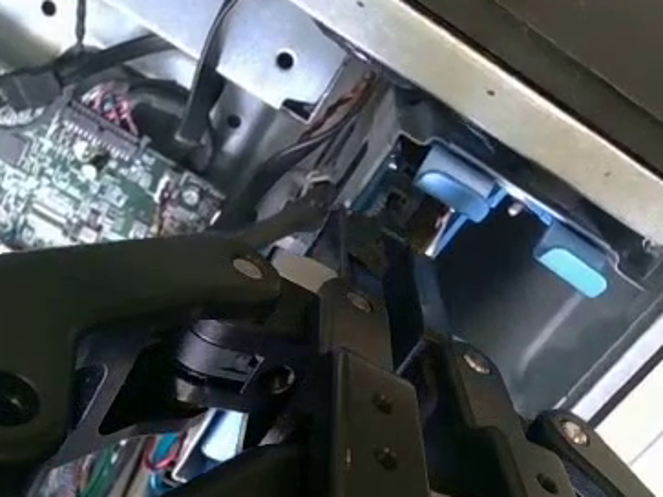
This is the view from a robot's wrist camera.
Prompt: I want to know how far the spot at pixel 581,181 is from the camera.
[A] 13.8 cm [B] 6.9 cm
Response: A

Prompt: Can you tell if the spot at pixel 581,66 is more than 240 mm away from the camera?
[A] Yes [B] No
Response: B

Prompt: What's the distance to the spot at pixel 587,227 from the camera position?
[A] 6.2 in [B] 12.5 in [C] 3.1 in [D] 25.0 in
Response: A

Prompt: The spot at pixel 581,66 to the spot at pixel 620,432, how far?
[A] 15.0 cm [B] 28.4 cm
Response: B

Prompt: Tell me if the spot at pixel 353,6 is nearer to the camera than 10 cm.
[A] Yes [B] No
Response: B

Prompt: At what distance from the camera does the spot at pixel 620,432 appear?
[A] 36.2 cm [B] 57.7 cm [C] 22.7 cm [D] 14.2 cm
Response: A

